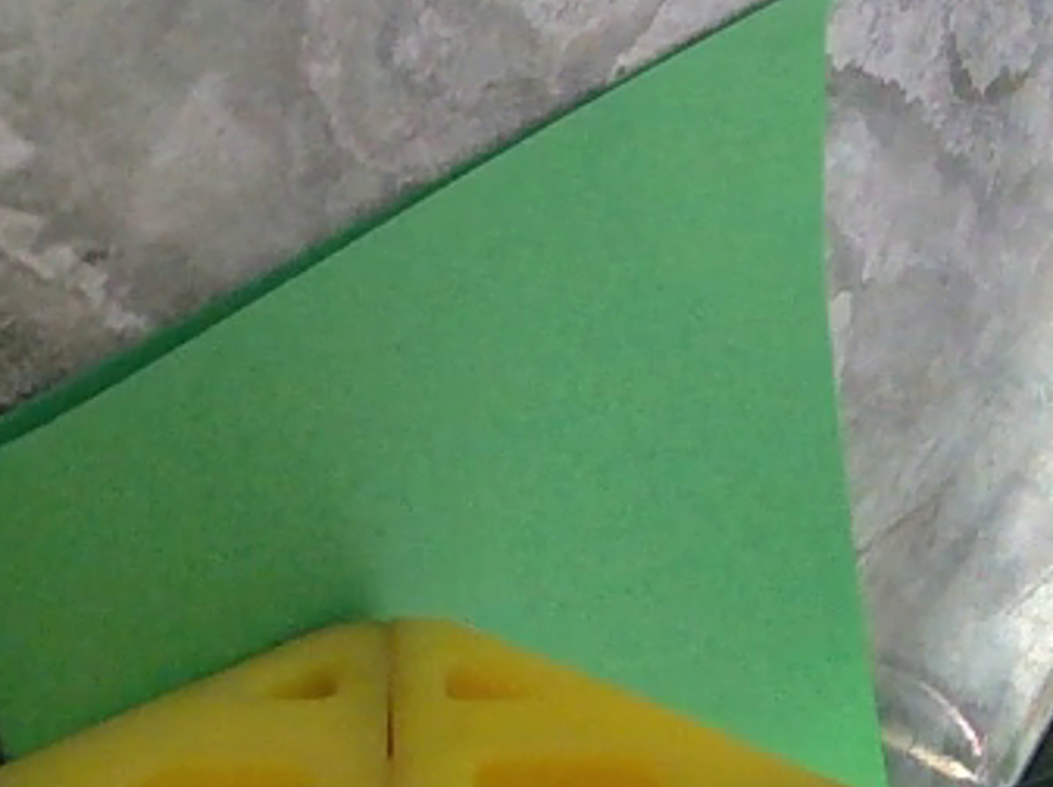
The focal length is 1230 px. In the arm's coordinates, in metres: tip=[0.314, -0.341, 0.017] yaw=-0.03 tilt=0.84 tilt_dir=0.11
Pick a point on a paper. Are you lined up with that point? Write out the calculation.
Paper: at (476, 385)
Where the gripper would land if lowered straight down: (361, 678)
Error right in the picture ≈ 0.010 m
Error up in the picture ≈ 0.022 m
Picture right, in the arm's axes = (cos(yaw), sin(yaw)) = (cos(-0.03), sin(-0.03)) = (1.000, -0.030)
Picture up, in the arm's axes = (-sin(yaw), cos(yaw)) = (0.030, 1.000)
Move = error right · picture right + error up · picture up = 0.010 · (1.000, -0.030) + 0.022 · (0.030, 1.000) = (0.011, 0.022) m
Target = tip + move = (0.314, -0.341) + (0.011, 0.022) = (0.325, -0.319) m
Distance to move = √(0.011² + 0.022²) = 0.025 m
Lined up (within 0.02 m)? 0.025 ≥ 0.02, so no
